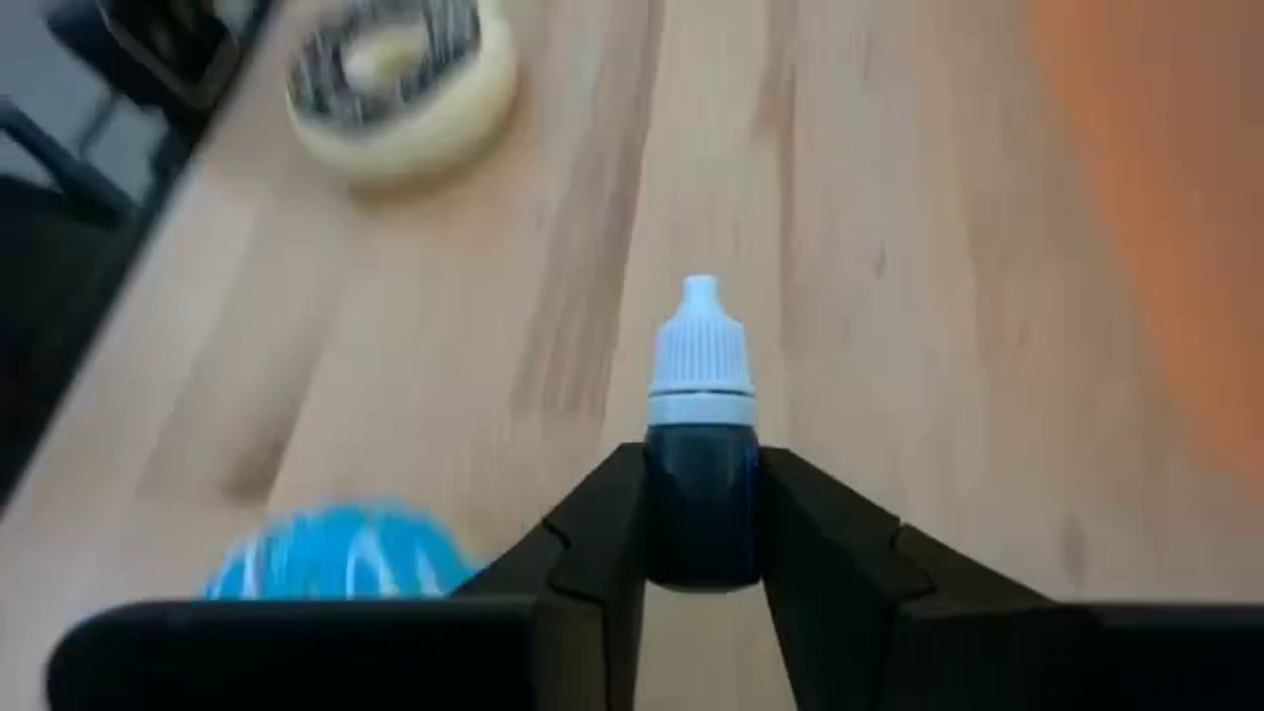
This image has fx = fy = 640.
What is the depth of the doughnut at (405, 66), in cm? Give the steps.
Physical span ≈ 7.6 cm
Edges: (289, 90), (512, 90)
Span in pixels = 512 - 289 = 223 px
Depth = focal length * physical span / span in pixels = 640 * 7.6 / 223 = 21.8 cm
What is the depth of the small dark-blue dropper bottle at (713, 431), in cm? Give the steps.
Physical span ≈ 1.6 cm
Edges: (648, 433), (753, 431)
Span in pixels = sqrt((753 - 648)^2 + (433 - 431)^2) = 105 px
Depth = focal length * physical span / span in pixels = 640 * 1.6 / 105 = 9.8 cm
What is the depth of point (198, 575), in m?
0.172
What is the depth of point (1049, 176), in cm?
17.3
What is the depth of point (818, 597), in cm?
7.4
